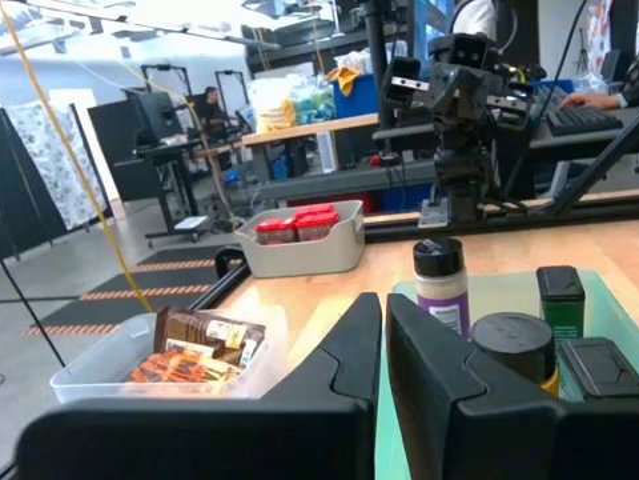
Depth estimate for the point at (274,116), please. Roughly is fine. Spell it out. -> eight feet
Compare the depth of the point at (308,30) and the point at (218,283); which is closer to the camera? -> the point at (218,283)
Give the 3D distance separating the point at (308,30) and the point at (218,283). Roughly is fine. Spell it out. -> seventeen feet
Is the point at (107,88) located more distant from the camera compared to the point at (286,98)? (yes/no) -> yes
